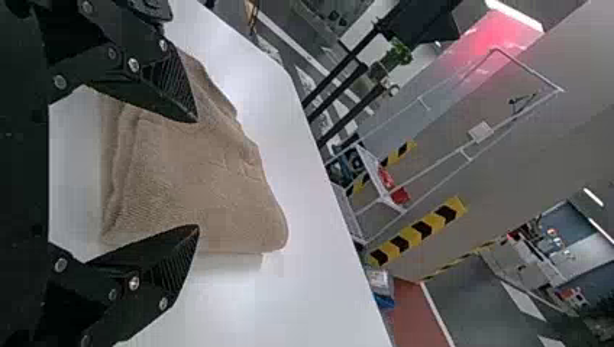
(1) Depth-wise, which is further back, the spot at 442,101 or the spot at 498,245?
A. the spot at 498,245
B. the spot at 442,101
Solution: A
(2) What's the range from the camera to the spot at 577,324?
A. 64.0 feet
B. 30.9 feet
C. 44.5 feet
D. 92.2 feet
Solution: B
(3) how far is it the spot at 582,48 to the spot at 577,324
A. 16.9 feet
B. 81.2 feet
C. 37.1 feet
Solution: C
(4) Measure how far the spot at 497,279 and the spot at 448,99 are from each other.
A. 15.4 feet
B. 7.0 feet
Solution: A
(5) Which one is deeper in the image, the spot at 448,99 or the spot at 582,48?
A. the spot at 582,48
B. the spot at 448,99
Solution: B
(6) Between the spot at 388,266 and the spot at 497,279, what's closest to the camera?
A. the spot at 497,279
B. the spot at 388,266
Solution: B
